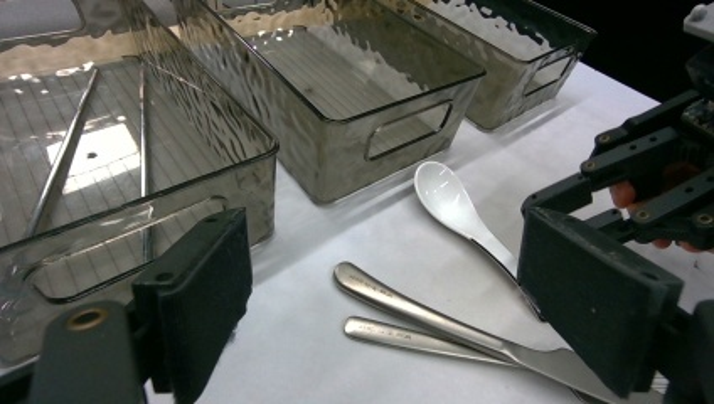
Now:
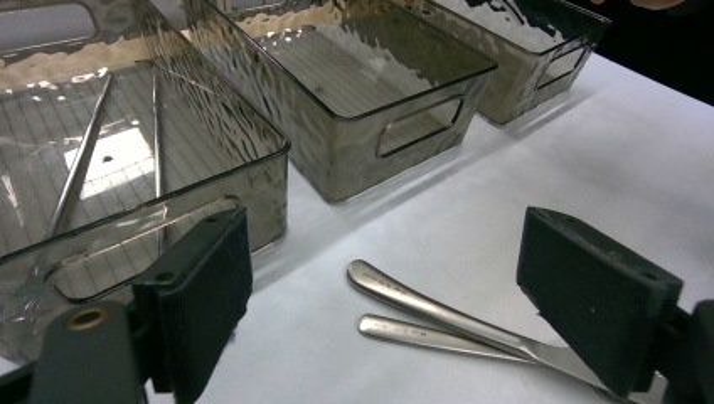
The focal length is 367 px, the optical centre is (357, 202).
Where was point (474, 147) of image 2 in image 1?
[461, 151]
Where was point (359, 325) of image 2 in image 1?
[344, 327]
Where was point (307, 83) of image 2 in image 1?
[297, 84]
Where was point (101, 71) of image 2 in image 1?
[87, 65]
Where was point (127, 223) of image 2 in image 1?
[110, 222]
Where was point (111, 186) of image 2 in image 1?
[95, 182]
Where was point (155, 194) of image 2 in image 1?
[140, 193]
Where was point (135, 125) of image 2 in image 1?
[121, 121]
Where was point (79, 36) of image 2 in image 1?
[65, 29]
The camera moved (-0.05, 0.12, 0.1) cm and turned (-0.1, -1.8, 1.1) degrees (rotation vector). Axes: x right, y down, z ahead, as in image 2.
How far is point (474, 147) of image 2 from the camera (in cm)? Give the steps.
Same point in image 1: (461, 151)
Lens distortion: small
Corrected for the turn = (461, 151) rotated by (0.1, 1.8, -1.1) degrees = (473, 148)
Disparity in x = 473 - 474 = -1 px, too small to triangulate
Depth ~ 33.2 cm
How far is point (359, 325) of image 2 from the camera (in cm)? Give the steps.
Same point in image 1: (344, 327)
Lens distortion: small
Corrected for the turn = (344, 327) rotated by (0.1, 1.8, -1.1) degrees = (358, 326)
Disparity in x = 358 - 359 = -1 px, too small to triangulate
Depth ~ 20.8 cm
